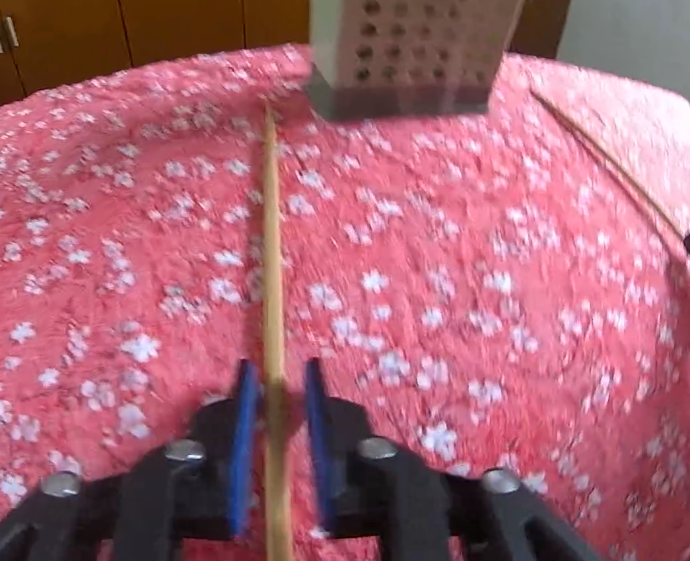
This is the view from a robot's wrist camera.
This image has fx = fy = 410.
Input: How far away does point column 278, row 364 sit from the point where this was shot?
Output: 5.1 inches
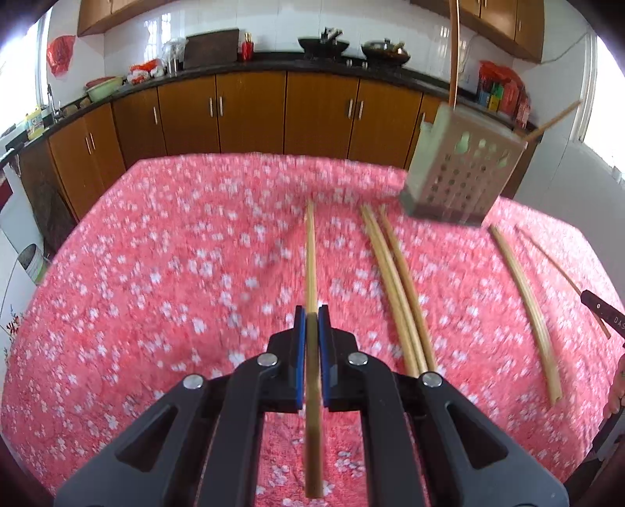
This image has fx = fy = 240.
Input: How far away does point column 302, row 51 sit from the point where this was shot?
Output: 48.0 inches
